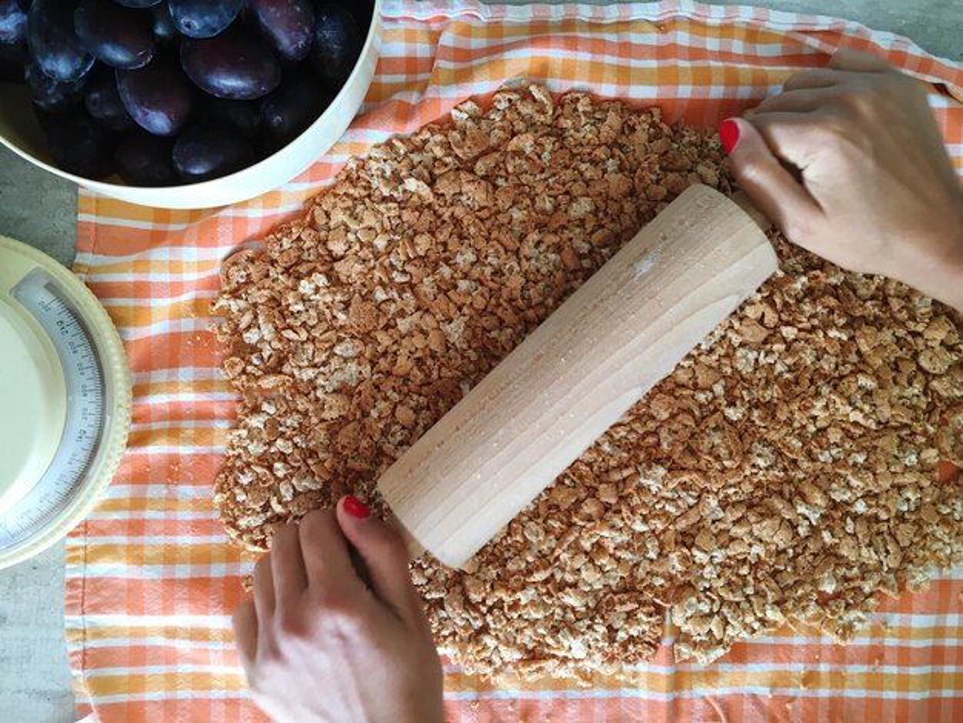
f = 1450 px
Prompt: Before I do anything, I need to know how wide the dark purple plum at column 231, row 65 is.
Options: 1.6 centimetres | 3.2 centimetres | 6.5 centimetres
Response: 3.2 centimetres

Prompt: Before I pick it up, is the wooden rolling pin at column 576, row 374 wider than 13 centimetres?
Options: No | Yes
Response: No

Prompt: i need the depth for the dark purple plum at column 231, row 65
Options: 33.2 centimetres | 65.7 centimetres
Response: 65.7 centimetres

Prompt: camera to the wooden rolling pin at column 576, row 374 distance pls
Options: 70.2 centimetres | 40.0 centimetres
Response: 70.2 centimetres

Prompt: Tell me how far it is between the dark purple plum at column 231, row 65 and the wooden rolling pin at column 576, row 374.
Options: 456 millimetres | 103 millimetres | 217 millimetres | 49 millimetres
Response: 217 millimetres

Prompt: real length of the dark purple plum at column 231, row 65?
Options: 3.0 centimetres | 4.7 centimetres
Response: 4.7 centimetres

